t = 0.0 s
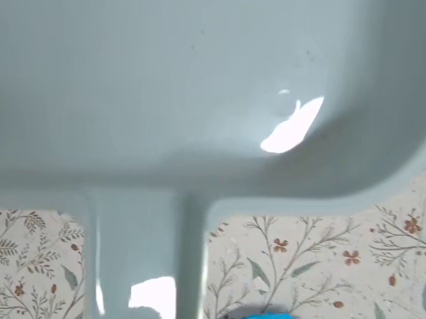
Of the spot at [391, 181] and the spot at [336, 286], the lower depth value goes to the spot at [391, 181].
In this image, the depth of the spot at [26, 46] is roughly 8.6 centimetres.
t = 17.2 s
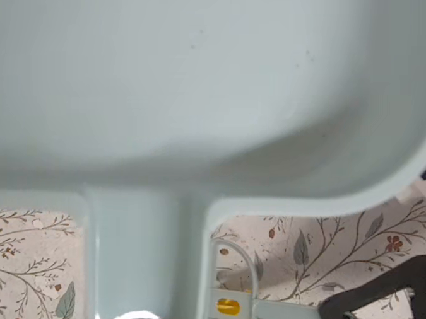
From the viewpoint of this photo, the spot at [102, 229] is 7.1 centimetres away.
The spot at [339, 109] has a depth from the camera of 9.9 centimetres.
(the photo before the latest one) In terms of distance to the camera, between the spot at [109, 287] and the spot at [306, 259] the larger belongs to the spot at [306, 259].
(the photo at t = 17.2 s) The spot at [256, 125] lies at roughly 9.8 centimetres from the camera.
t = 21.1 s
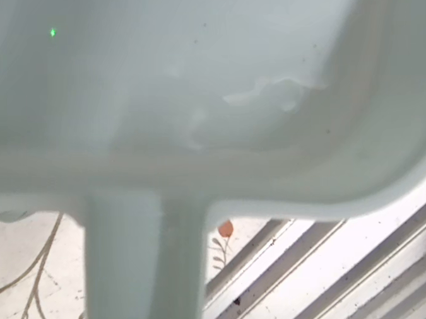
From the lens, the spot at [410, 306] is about 20.4 centimetres away.
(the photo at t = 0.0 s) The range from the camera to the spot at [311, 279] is 42.5 centimetres.
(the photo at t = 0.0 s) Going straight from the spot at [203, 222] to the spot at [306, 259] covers 37.5 centimetres.
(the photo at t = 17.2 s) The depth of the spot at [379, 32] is 9.8 centimetres.
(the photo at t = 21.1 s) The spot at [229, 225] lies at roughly 16.4 centimetres from the camera.
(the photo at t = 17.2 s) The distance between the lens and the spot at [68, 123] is 8.9 centimetres.
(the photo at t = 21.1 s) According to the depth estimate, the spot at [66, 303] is 16.5 centimetres from the camera.
